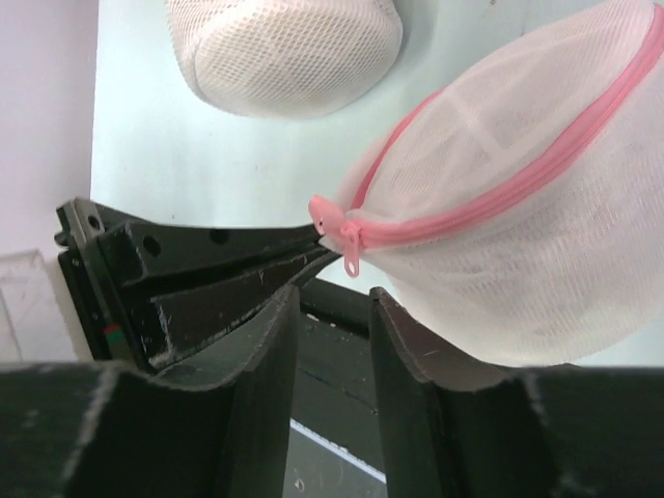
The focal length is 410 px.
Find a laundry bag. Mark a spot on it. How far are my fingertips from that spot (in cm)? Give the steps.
Where the fingertips would meet: pixel (333, 297), depth ≈ 14.9 cm
Laundry bag: pixel (254, 57), depth ≈ 26.3 cm
Forward = object depth - fingertip depth = 26.3 - 14.9 = 11.4 cm
Right of the fingertips ≈ -5.2 cm
Down from the fingertips ≈ -14.4 cm
Straight-line distance = √(forward² + right² + down²) = √(11.4² + (-5.2)² + (-14.4)²) = 19.1 cm
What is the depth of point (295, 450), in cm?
43.4
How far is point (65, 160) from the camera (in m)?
0.65
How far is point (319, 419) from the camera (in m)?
0.41
